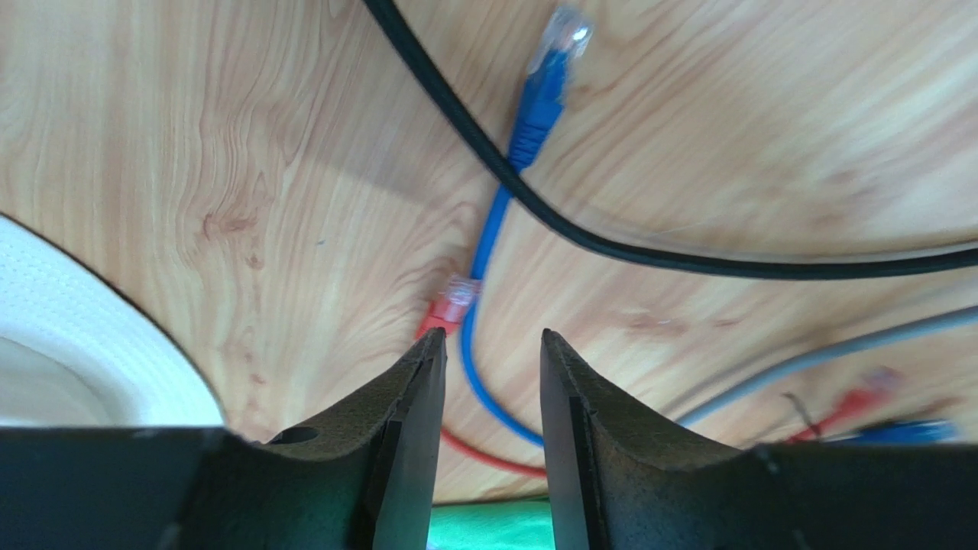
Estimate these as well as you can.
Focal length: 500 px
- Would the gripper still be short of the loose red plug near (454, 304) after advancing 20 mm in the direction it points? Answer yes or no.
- yes
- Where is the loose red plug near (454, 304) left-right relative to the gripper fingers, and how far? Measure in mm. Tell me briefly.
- Estimate: 17 mm left.
